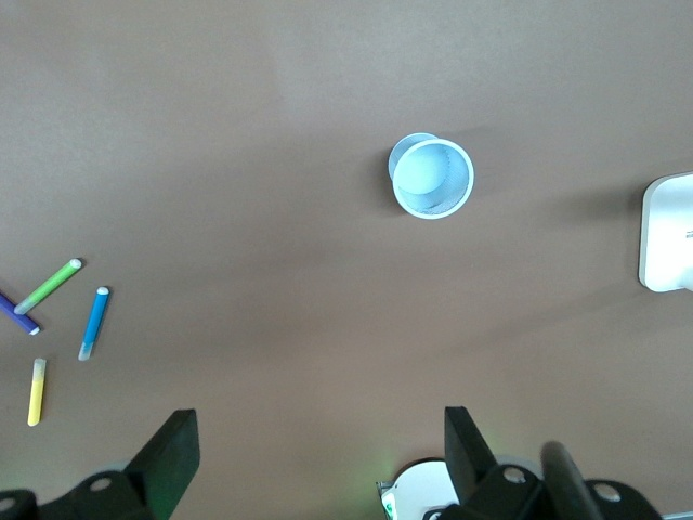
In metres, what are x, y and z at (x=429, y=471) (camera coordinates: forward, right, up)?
(0.718, 0.138, -0.362)

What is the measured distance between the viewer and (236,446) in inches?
28.62

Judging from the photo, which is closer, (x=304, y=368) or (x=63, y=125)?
(x=63, y=125)

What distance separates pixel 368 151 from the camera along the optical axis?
54.5 cm

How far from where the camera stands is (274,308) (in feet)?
2.058

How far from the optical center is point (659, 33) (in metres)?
0.494

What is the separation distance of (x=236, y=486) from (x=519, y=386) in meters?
0.533

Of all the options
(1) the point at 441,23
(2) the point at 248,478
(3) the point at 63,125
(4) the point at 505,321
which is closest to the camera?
(1) the point at 441,23

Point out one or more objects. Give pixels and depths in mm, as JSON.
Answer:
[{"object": "blue marker", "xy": [93, 321], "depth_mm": 625}, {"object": "blue cup", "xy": [432, 177], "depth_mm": 553}, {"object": "white box", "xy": [666, 232], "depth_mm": 572}]

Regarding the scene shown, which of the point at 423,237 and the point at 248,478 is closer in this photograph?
the point at 423,237

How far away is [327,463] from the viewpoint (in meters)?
0.740

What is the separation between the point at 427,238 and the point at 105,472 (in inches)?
20.37

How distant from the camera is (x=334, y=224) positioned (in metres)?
0.581

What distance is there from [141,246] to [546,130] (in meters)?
0.571

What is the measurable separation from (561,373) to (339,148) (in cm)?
49.9

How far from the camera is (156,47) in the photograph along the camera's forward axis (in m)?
0.500

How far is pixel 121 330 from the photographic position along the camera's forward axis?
642 millimetres

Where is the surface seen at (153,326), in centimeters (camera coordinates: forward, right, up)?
(63.9, -30.0, -9.9)
